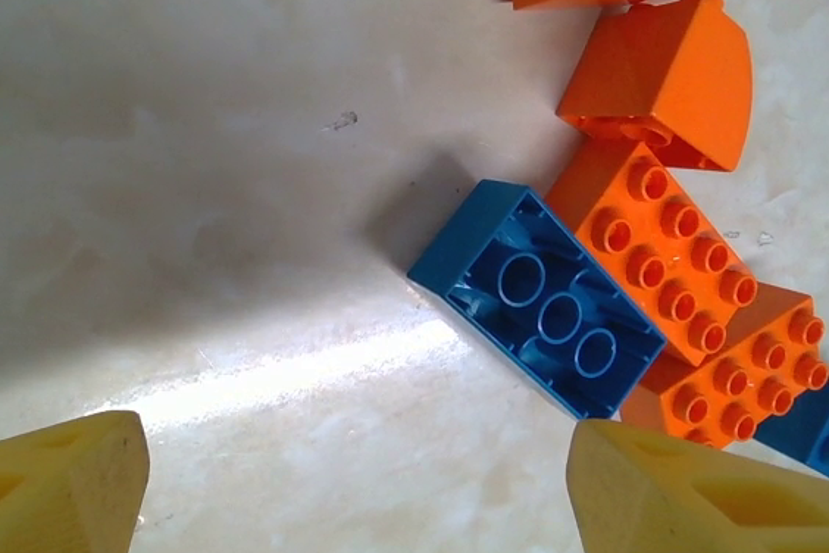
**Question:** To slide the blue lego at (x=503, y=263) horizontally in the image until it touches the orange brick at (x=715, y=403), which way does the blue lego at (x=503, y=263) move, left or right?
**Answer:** right

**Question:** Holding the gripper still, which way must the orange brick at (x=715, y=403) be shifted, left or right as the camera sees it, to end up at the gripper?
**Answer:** left

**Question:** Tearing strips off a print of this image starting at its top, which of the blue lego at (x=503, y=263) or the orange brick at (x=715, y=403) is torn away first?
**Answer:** the blue lego

